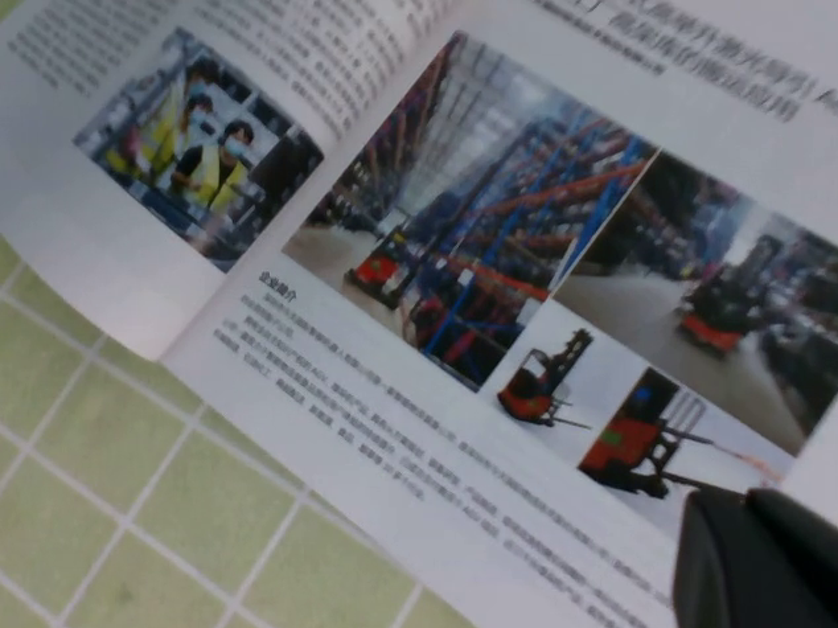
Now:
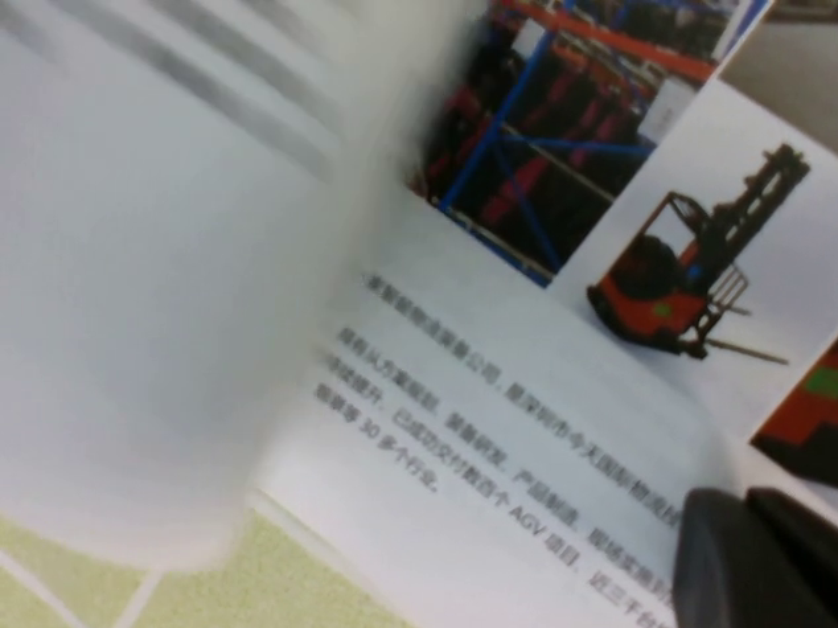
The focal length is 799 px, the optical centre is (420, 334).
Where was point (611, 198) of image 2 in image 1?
[505, 351]
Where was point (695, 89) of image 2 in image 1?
[541, 302]
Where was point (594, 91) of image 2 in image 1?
[496, 302]
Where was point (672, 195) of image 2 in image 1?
[533, 350]
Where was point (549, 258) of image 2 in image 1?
[477, 379]
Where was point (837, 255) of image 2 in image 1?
[609, 377]
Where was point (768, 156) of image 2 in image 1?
[575, 333]
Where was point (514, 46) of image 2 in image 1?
[459, 280]
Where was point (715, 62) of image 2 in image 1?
[549, 291]
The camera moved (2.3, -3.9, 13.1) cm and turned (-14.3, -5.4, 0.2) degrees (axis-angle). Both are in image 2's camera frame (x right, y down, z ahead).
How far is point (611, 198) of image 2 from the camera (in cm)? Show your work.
Same point in image 1: (505, 351)
Lens distortion: small
With the camera's turn undone = (505, 351) rotated by (14.3, 5.4, -0.2) degrees = (586, 146)
Parallax in y = 146 - 198 = -52 px
Pixels from centre = 146 - 334 = -188 px
Depth = (focal length × move down - pixels from centre × move ahead) / parallax = (799 × (-3.9) - (-188) × 13.1) / (-52) = (-3116.1 - (-2462.8)) / (-52) = -653.3 / (-52) = 12.6 cm
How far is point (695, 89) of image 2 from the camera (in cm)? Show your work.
Same point in image 1: (541, 302)
Lens distortion: small
With the camera's turn undone = (541, 302) rotated by (14.3, 5.4, -0.2) degrees = (626, 92)
Parallax in x = 626 - 695 = -69 px
Pixels from centre = 626 - 420 = 206 px
Depth = (focal length × move right - pixels from centre × move ahead) / parallax = (799 × 2.3 - 206 × 13.1) / (-69) = (1837.7 - 2698.6) / (-69) = -860.9 / (-69) = 12.5 cm
